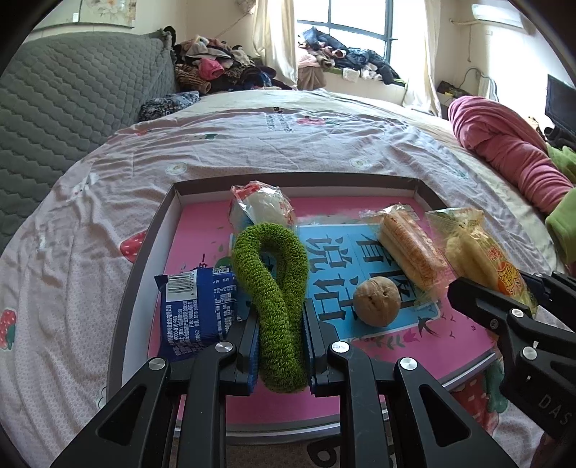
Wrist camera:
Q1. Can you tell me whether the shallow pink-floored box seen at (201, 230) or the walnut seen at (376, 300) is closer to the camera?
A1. walnut

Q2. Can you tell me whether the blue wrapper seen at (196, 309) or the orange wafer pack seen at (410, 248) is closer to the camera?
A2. blue wrapper

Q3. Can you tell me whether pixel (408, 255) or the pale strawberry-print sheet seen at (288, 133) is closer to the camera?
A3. pixel (408, 255)

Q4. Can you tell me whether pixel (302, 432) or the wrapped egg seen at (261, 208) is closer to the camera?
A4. pixel (302, 432)

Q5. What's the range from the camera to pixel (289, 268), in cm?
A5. 12.3

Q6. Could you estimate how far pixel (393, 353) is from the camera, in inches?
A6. 5.1

